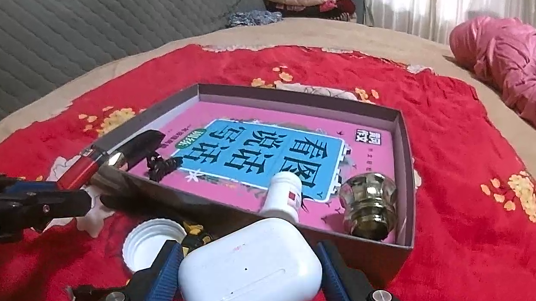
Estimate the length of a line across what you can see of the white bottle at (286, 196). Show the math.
True size ~ 2.4 cm
Opposite edges: (268, 192), (301, 200)
Apparent size = sqrt((301 - 268)**2 + (200 - 192)**2) = 34 px
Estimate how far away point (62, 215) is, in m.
0.140
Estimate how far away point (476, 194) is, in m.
0.198
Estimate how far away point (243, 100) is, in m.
0.373
